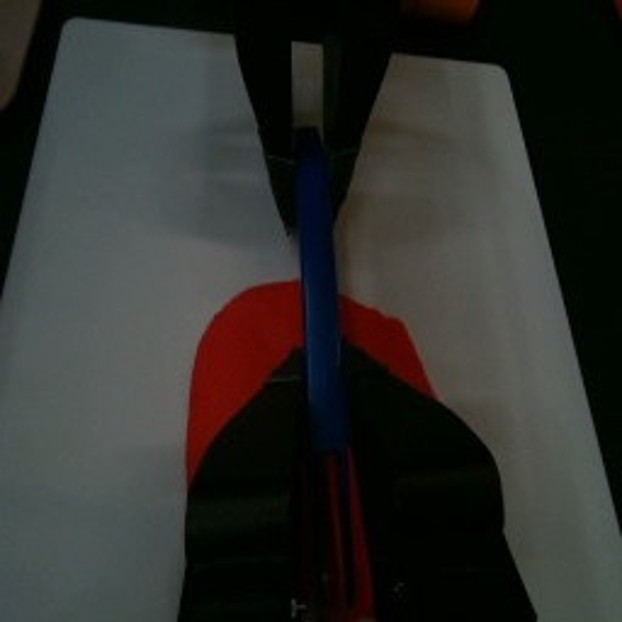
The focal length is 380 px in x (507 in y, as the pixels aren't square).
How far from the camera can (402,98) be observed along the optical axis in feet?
0.604

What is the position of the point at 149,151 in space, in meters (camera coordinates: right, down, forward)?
(-0.070, -0.052, 0.163)

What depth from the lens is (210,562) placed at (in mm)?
70

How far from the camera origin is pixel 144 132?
165 millimetres

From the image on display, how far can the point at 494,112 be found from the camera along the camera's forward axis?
18.8 cm

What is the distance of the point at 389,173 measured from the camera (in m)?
0.173

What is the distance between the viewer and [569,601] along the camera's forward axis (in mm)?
135

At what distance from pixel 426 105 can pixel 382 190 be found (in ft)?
0.145

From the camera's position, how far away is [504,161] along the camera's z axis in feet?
0.595

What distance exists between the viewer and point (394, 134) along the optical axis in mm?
178

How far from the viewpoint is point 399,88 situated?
18.6 cm

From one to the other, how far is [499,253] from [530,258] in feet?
0.050

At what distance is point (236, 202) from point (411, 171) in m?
0.080

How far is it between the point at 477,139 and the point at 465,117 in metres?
0.010

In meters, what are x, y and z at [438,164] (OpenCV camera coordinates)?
(0.059, -0.052, 0.177)

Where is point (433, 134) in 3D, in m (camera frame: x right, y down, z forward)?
(0.058, -0.064, 0.180)

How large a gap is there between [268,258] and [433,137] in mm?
91
